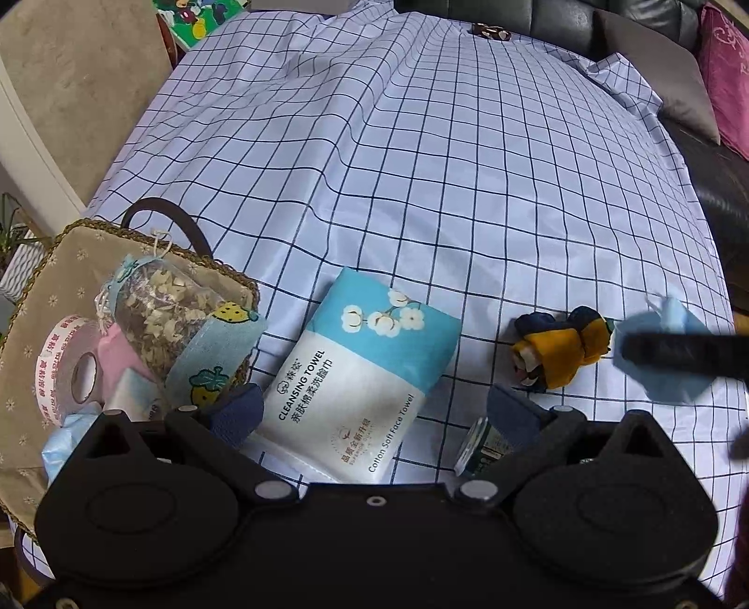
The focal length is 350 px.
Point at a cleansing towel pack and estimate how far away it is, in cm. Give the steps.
Position in the image: (365, 375)
Opposite edges: (295, 344), (418, 411)
Apparent size = √((418 − 295)² + (411 − 344)²) = 140 px
Physical size ≈ 9.8 cm
Distance = focal length × physical size ÷ apparent size = 350 × 9.8 ÷ 140 = 24.5 cm
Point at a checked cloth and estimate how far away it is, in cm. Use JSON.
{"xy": [421, 164], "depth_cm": 36.7}
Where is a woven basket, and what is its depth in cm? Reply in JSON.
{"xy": [219, 269], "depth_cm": 22.4}
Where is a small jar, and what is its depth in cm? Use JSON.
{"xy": [482, 447], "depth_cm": 22.4}
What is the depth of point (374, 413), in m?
0.225
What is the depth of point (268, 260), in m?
0.294
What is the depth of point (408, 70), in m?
0.472
